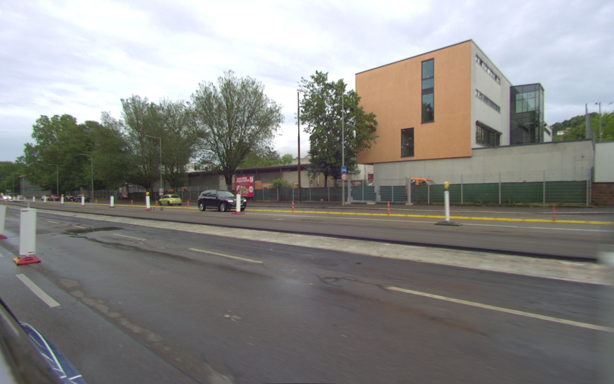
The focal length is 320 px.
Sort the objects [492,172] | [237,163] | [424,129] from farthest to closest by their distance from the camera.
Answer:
[237,163] > [424,129] > [492,172]

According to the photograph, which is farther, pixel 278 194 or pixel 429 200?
pixel 278 194

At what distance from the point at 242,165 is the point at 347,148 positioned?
59.1ft

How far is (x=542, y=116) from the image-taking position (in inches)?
1589

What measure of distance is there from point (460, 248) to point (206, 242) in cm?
738

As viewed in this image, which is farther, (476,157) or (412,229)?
(476,157)

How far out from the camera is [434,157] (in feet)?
100

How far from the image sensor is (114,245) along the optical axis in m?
10.0

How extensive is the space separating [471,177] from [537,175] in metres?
4.75

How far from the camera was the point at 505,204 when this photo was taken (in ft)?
73.5

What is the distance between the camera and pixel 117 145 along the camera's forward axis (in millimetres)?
55659

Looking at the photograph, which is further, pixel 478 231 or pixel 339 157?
pixel 339 157

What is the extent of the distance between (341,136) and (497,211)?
1555cm

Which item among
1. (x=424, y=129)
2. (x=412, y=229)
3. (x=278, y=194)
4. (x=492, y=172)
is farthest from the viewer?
(x=278, y=194)

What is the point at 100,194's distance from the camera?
79631 mm

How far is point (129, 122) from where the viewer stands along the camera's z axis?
183 ft

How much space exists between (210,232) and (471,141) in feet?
82.2

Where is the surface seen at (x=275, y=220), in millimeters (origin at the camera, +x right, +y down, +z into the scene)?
(-1352, 1446, 16183)

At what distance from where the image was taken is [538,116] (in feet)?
125

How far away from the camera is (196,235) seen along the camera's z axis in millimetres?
12350

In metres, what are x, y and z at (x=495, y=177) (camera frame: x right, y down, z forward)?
(16.45, -1.09, 27.19)

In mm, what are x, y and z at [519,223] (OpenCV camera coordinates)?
(8349, 1234, 12270)

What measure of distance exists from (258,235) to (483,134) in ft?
95.4
